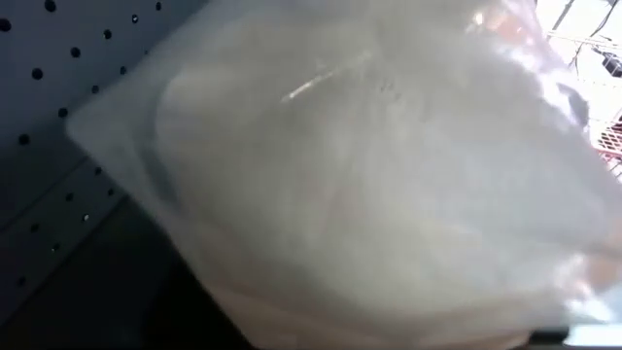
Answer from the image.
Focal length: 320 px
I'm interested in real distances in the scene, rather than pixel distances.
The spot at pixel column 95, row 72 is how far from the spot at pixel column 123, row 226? 11.0 cm.
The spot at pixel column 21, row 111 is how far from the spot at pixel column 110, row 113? 4.7 cm.
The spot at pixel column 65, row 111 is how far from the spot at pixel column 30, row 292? 11.5 cm.
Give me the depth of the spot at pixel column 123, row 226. 24.0 cm.
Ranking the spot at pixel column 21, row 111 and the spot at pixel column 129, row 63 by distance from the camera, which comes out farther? The spot at pixel column 129, row 63.
